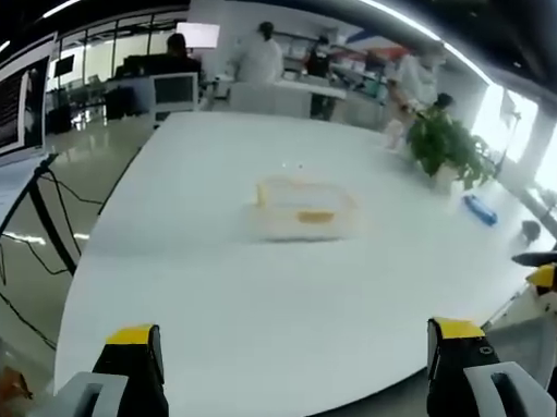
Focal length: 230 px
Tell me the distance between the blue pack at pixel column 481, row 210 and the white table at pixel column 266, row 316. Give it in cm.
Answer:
88.1 cm.
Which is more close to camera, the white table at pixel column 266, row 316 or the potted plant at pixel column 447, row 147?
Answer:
The white table.
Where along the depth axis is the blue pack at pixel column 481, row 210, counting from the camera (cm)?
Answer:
63.5 cm.
